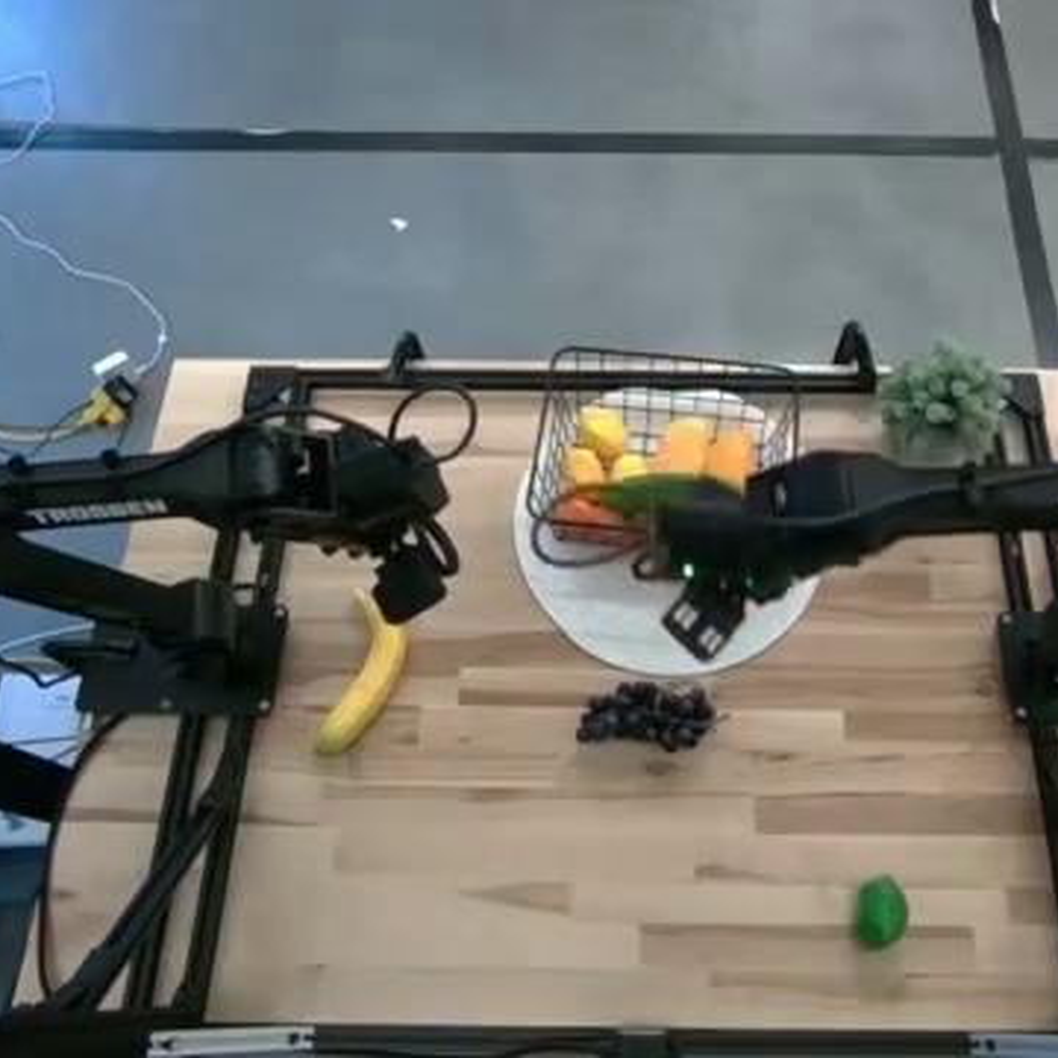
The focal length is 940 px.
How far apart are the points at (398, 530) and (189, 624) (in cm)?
24.1
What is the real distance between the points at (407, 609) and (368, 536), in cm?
7.6
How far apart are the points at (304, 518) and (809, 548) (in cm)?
37.4
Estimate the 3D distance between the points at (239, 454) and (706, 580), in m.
0.395
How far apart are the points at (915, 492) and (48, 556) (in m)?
0.696
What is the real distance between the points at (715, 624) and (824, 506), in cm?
18.9
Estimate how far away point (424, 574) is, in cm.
83.8
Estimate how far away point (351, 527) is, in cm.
78.0
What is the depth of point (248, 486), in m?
0.680
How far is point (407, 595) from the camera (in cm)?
83.6
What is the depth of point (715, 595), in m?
0.809
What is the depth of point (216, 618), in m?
0.915
